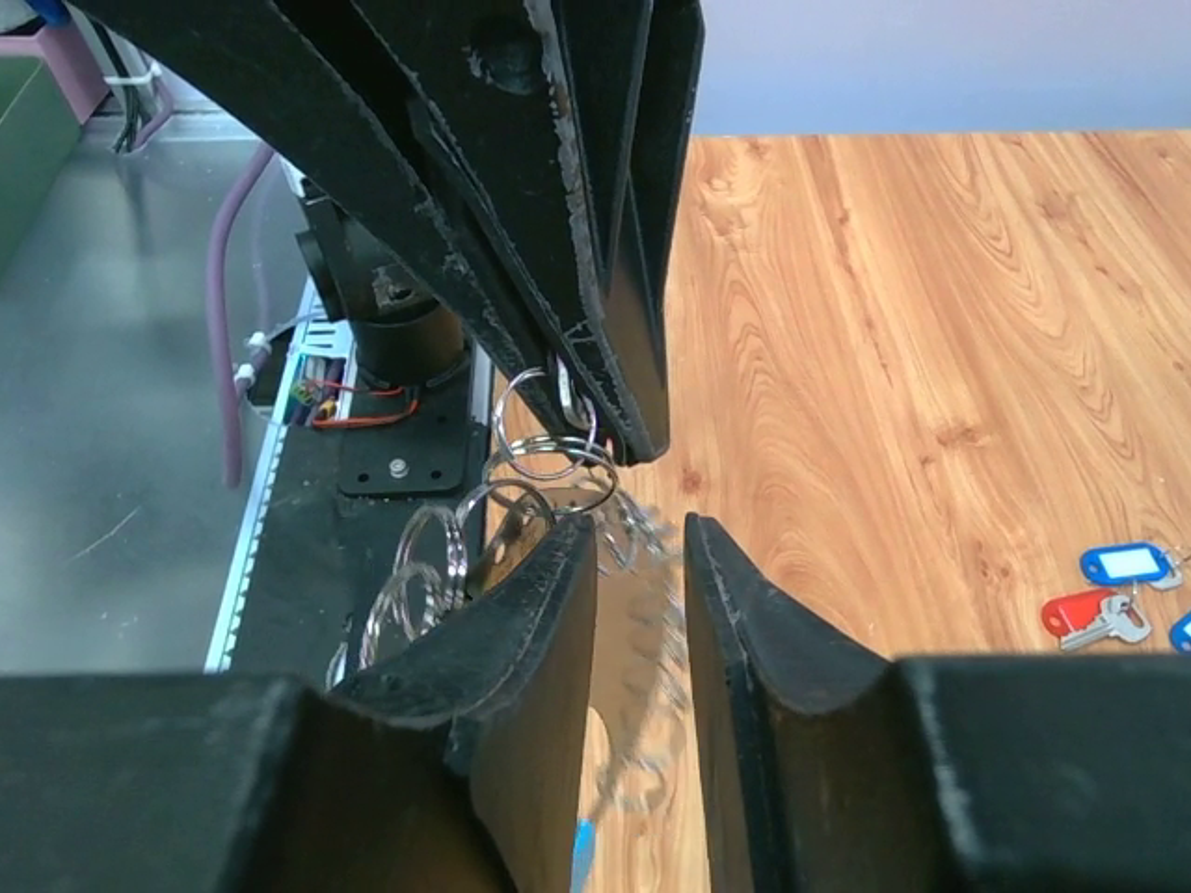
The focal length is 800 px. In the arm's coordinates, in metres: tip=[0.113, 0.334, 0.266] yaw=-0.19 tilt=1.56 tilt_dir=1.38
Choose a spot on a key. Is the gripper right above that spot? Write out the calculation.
Key: pixel (1117, 624)
Spot straight below the gripper: (608, 847)
Error right in the picture: about 0.260 m
Error up in the picture: about 0.105 m
Picture right, in the arm's axes = (cos(yaw), sin(yaw)) = (cos(-0.19), sin(-0.19)) = (0.982, -0.189)
Picture up, in the arm's axes = (-sin(yaw), cos(yaw)) = (0.189, 0.982)
Move = error right * picture right + error up * picture up = 0.260 * (0.982, -0.189) + 0.105 * (0.189, 0.982) = (0.275, 0.054) m
Target = tip + move = (0.113, 0.334) + (0.275, 0.054) = (0.388, 0.388) m
Length of the move = sqrt(0.275^2 + 0.054^2) = 0.280 m
Lined up (within 0.02 m)? 0.280 >= 0.02, so no
